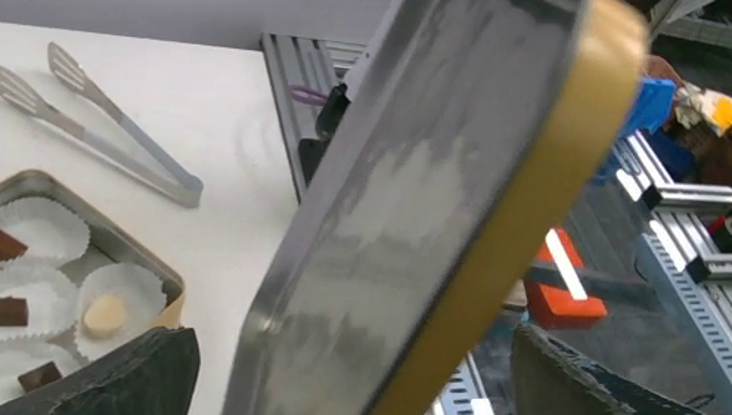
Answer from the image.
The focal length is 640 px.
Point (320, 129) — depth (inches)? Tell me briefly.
The camera is separated from point (320, 129) by 24.7 in.
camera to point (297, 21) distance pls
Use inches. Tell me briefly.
The camera sees point (297, 21) at a depth of 35.2 in.
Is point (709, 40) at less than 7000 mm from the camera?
Yes.
